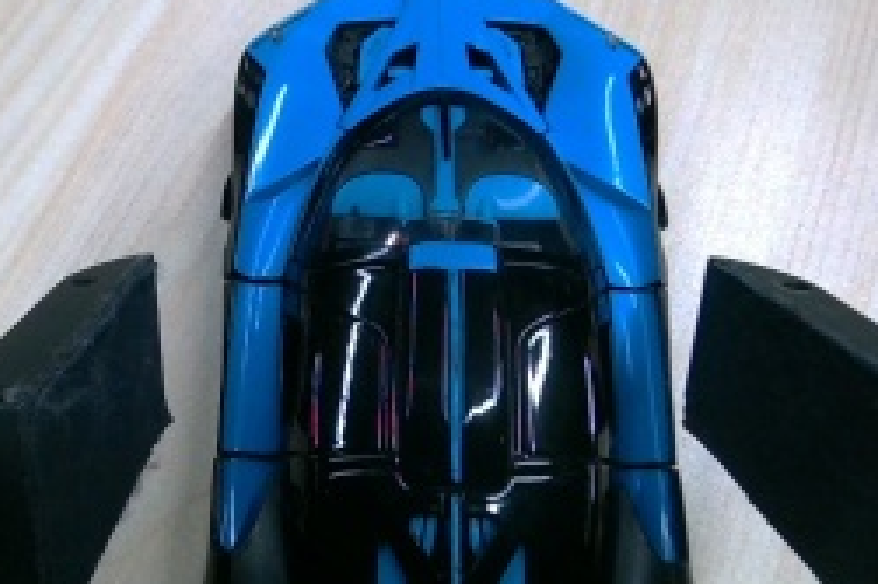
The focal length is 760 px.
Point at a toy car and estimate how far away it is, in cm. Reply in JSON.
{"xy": [449, 515], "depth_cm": 8.0}
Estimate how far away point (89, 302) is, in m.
0.082
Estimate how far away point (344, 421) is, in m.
0.083
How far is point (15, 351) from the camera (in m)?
0.072
